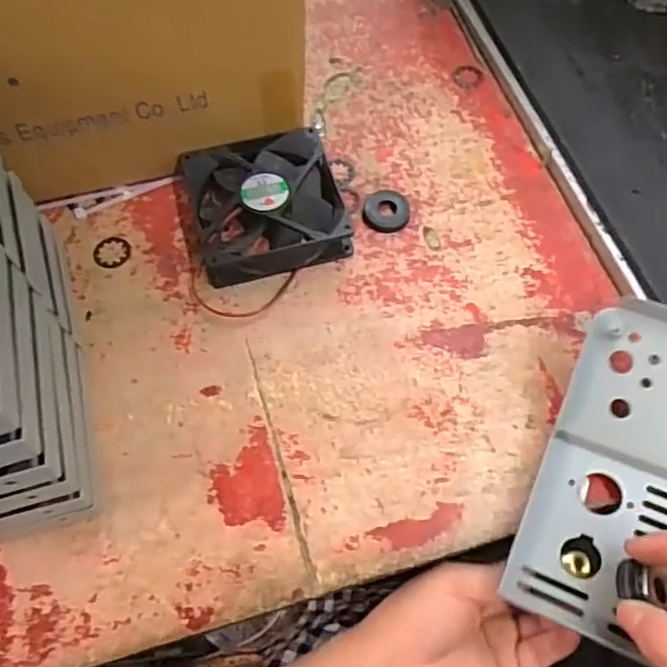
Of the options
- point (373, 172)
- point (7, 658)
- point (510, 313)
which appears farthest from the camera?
point (373, 172)

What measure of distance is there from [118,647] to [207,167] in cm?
28.2

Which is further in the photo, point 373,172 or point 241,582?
point 373,172

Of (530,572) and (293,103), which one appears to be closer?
(530,572)

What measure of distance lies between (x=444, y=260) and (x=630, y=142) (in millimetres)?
164

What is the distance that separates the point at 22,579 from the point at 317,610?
0.248 metres

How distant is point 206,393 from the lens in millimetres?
362

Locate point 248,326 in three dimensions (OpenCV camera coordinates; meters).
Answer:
(-0.051, -0.004, 0.383)

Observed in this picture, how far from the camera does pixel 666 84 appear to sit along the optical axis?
476mm

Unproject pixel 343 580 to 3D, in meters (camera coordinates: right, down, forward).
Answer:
(0.005, 0.122, 0.319)

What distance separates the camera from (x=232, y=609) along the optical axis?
0.314 m

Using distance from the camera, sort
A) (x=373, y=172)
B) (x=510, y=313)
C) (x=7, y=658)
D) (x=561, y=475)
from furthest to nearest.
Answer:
(x=373, y=172) → (x=510, y=313) → (x=561, y=475) → (x=7, y=658)

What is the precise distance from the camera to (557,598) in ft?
1.042

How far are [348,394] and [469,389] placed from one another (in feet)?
0.228

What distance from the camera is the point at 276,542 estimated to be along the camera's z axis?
0.327 meters

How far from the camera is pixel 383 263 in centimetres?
40.8

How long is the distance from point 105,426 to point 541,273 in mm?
275

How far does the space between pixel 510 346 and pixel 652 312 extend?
0.256ft

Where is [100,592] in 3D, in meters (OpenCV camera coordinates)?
(-0.113, 0.126, 0.313)

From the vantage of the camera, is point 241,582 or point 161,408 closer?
point 241,582

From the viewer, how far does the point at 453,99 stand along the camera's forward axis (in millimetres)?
479

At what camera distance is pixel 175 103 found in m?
0.383

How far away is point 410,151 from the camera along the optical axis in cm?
45.3
